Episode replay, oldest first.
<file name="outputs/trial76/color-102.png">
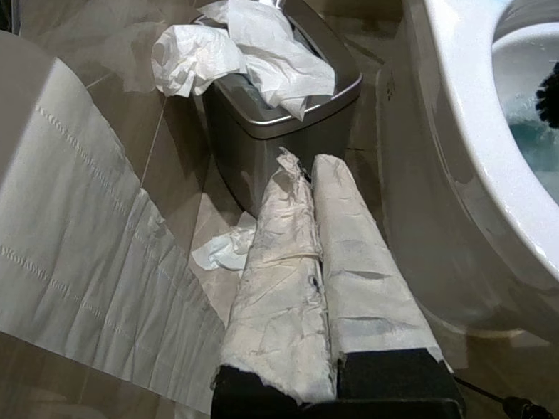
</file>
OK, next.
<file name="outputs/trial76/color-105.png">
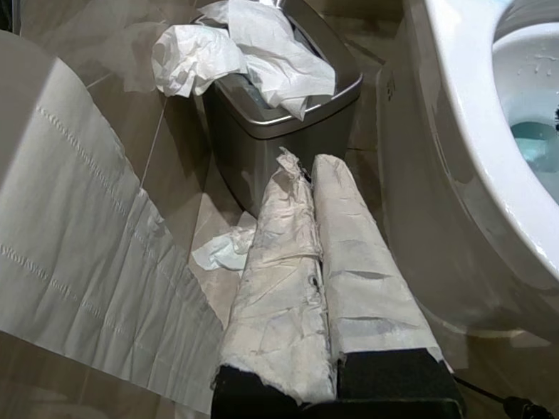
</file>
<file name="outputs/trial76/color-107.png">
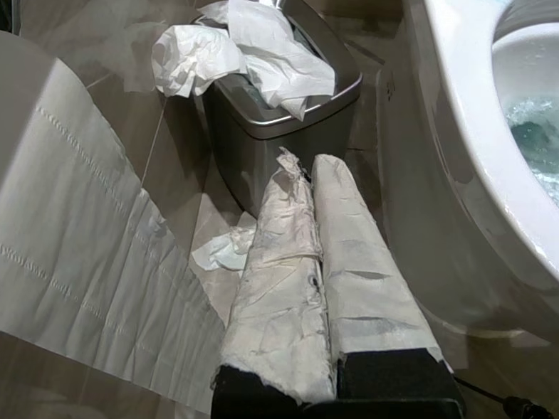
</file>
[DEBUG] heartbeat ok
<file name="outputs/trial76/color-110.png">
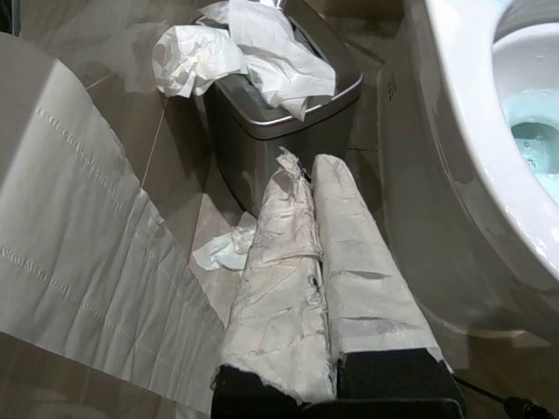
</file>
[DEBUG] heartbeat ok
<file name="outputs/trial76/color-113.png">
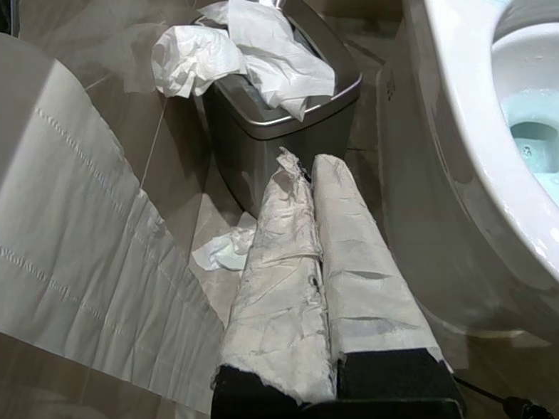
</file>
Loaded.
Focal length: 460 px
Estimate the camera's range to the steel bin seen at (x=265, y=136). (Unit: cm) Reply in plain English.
Seen from the camera, the steel bin seen at (x=265, y=136) lies at a depth of 57.1 cm.
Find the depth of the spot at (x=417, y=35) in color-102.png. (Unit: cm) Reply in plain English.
The camera is separated from the spot at (x=417, y=35) in color-102.png by 49.4 cm.
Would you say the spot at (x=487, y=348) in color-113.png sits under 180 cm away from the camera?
yes
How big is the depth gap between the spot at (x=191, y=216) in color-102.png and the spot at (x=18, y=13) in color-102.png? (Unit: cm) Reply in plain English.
Depth-wise, the spot at (x=191, y=216) in color-102.png exceeds the spot at (x=18, y=13) in color-102.png by 61.2 cm.
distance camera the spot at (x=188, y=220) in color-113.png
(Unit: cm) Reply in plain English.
By my estimate, the spot at (x=188, y=220) in color-113.png is 77.4 cm from the camera.
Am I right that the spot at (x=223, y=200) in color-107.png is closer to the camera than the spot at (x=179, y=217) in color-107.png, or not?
no
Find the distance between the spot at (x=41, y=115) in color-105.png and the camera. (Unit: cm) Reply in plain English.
The distance between the camera and the spot at (x=41, y=115) in color-105.png comes out to 16.8 cm.
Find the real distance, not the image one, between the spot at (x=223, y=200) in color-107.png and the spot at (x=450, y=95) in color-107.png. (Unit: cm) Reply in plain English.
distance from the spot at (x=223, y=200) in color-107.png to the spot at (x=450, y=95) in color-107.png is roughly 50.3 cm
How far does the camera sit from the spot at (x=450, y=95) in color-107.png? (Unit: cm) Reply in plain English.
The spot at (x=450, y=95) in color-107.png has a depth from the camera of 42.6 cm.
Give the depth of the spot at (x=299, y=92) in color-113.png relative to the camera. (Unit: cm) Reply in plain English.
The distance between the camera and the spot at (x=299, y=92) in color-113.png comes out to 56.9 cm.
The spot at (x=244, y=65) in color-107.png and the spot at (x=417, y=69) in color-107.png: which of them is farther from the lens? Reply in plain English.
Looking at the spot at (x=244, y=65) in color-107.png and the spot at (x=417, y=69) in color-107.png, the one further back is the spot at (x=244, y=65) in color-107.png.
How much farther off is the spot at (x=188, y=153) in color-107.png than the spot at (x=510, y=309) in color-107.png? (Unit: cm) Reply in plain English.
The depth of the spot at (x=188, y=153) in color-107.png exceeds that of the spot at (x=510, y=309) in color-107.png by 25.8 cm.
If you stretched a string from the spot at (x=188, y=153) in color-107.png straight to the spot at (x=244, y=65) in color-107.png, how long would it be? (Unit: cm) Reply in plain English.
The distance of the spot at (x=188, y=153) in color-107.png from the spot at (x=244, y=65) in color-107.png is about 19.4 cm.
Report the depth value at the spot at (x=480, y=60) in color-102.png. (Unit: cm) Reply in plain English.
Looking through the camera, the spot at (x=480, y=60) in color-102.png is about 44.3 cm away.
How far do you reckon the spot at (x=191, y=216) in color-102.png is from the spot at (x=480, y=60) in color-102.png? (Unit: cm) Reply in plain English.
The Euclidean distance from the spot at (x=191, y=216) in color-102.png to the spot at (x=480, y=60) in color-102.png measures 51.2 cm.
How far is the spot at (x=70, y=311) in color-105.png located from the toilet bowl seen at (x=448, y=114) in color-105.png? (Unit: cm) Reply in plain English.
A straight line from the spot at (x=70, y=311) in color-105.png to the toilet bowl seen at (x=448, y=114) in color-105.png would be 35.4 cm long.
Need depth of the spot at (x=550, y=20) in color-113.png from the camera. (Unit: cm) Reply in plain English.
The camera sees the spot at (x=550, y=20) in color-113.png at a depth of 55.1 cm.
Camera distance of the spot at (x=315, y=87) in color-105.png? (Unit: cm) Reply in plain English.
The spot at (x=315, y=87) in color-105.png sits 57.7 cm from the camera.
